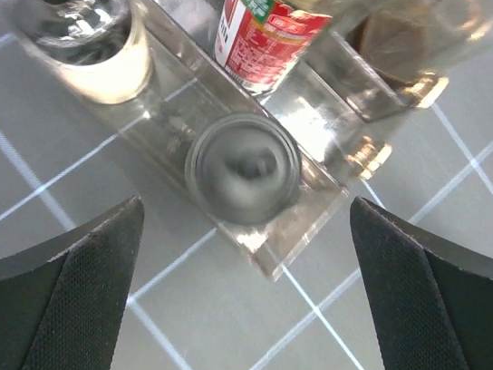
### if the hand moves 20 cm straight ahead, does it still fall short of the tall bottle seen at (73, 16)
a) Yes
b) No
b

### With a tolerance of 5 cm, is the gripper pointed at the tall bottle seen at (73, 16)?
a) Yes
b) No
b

